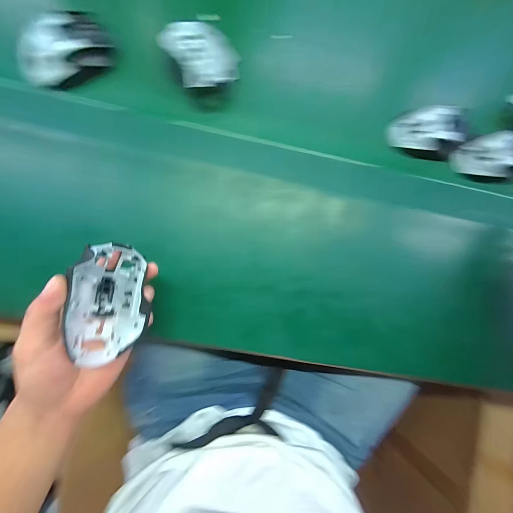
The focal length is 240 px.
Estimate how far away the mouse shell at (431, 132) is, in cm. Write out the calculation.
Edges: (386, 132), (467, 132)
Actual size ≈ 12.1 cm
Size in pixels = 467 - 386 = 81 px
Distance = focal length * actual size / size in pixels = 240 * 12.1 / 81 = 35.9 cm
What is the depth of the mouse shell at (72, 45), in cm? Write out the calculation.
Edges: (16, 50), (114, 50)
Actual size ≈ 13.3 cm
Size in pixels = 114 - 16 = 98 px
Distance = focal length * actual size / size in pixels = 240 * 13.3 / 98 = 32.6 cm
